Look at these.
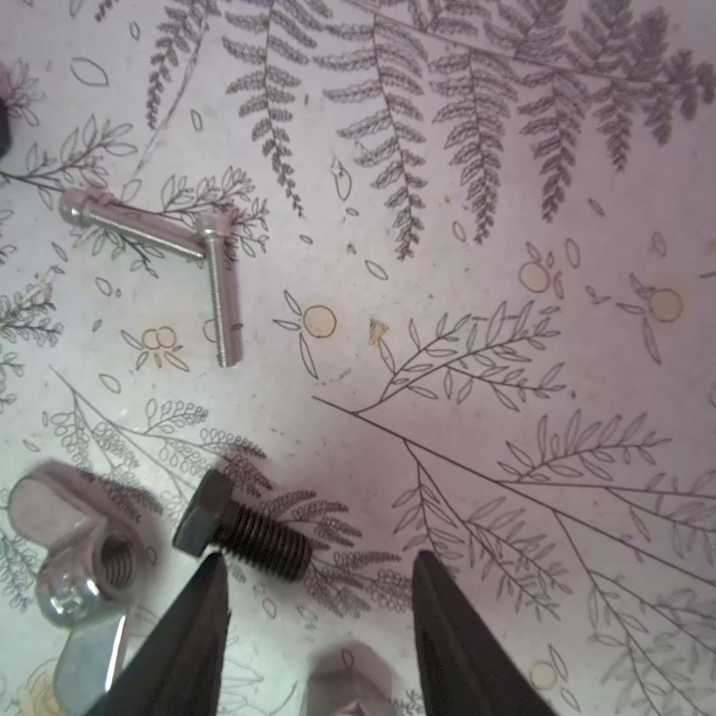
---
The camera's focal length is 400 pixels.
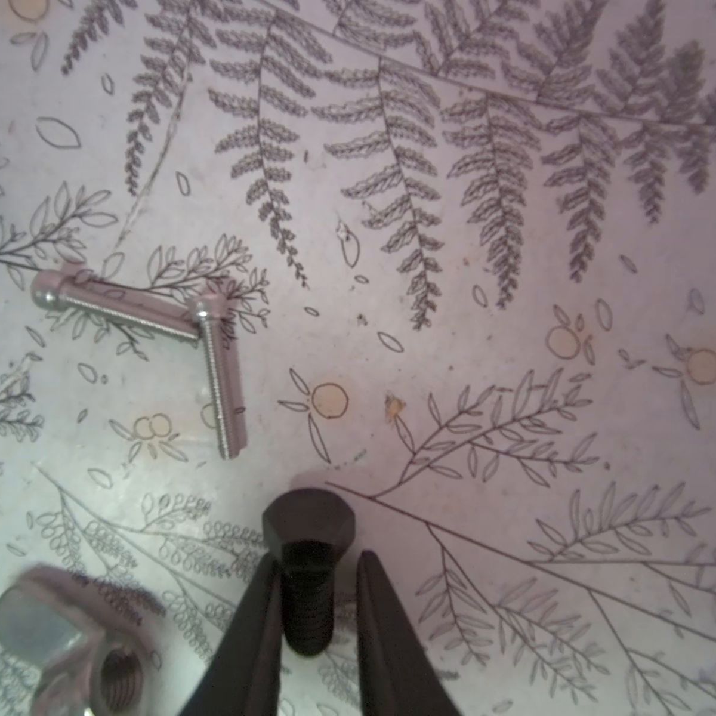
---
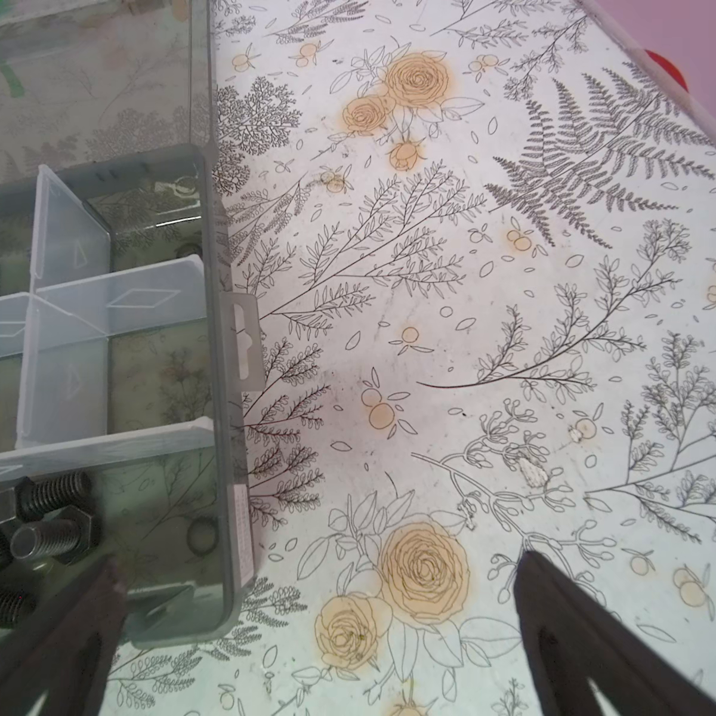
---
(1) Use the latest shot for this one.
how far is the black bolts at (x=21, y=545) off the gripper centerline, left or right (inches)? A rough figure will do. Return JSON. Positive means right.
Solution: {"right_in": -5}
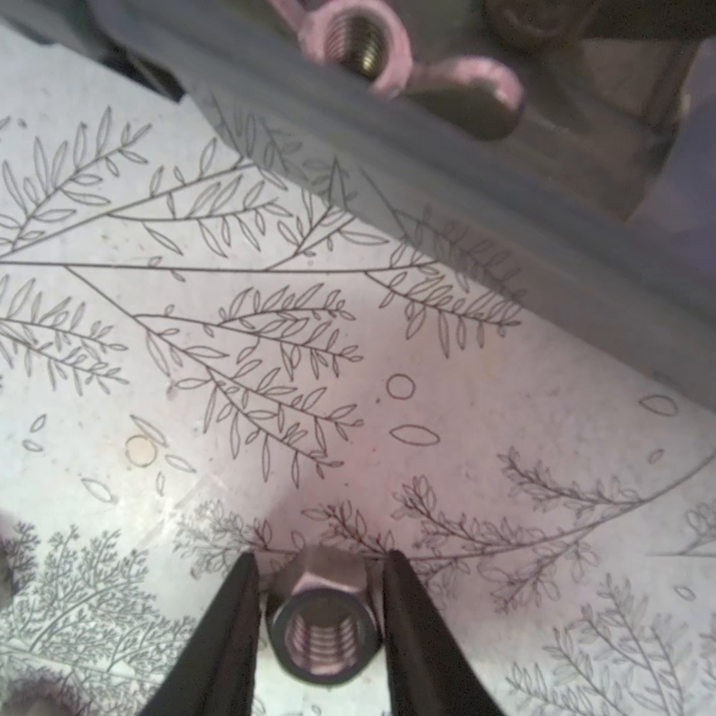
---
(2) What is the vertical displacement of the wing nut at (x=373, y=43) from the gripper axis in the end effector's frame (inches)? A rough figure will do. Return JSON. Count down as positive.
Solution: {"down_in": -4}
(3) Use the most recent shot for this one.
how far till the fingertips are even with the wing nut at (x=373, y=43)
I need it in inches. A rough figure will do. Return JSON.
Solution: {"answer_in": 1}
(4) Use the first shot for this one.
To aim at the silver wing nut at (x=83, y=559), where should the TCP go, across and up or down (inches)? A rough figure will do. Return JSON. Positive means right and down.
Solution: {"right_in": -2, "down_in": 0}
